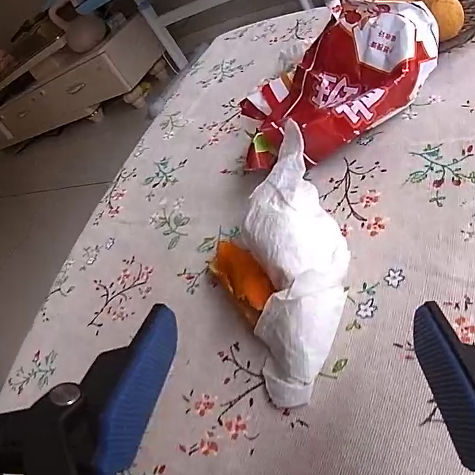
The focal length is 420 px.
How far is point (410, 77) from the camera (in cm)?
21.3
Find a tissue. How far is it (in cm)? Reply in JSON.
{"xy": [292, 236], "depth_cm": 16.7}
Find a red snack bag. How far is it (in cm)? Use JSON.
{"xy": [367, 65], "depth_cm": 22.7}
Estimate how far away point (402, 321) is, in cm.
16.0
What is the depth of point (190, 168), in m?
0.293
